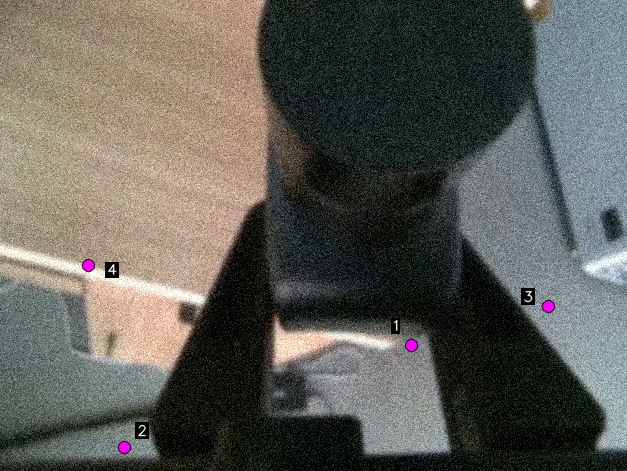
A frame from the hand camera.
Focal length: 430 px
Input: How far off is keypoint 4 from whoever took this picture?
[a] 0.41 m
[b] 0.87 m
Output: a
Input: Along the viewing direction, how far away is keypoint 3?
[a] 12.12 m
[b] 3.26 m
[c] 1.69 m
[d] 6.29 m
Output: c
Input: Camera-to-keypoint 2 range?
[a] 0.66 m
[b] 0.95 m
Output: b
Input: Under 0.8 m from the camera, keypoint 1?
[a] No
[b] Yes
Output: a
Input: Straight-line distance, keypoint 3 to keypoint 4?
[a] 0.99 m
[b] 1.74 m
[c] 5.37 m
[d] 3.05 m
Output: b
